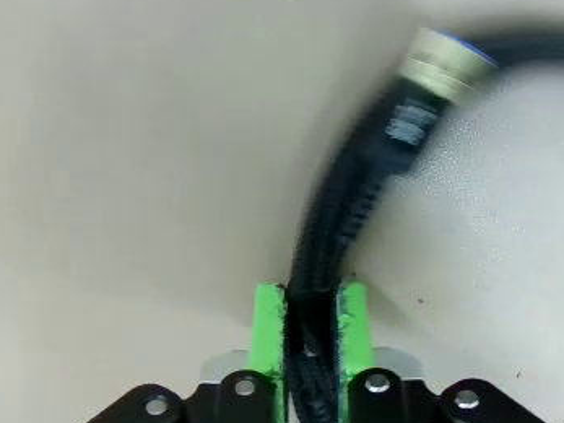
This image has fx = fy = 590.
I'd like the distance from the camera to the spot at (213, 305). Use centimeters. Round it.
17
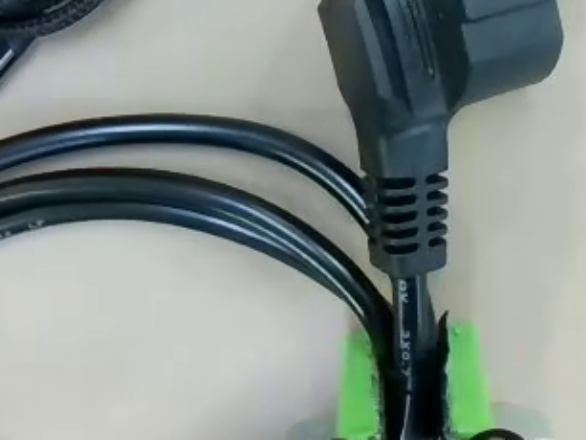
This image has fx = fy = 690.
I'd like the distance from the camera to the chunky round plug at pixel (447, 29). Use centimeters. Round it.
11
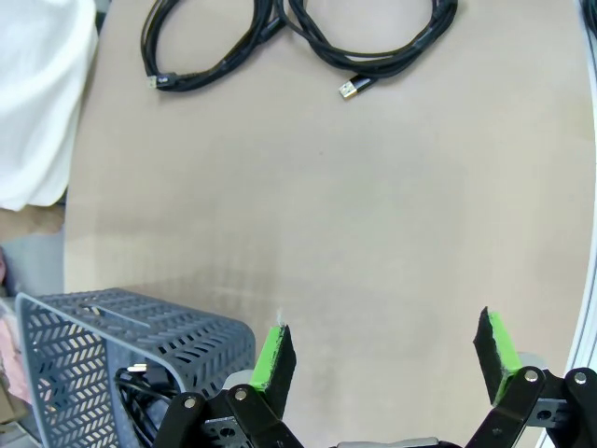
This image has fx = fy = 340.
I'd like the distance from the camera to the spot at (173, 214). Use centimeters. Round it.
33
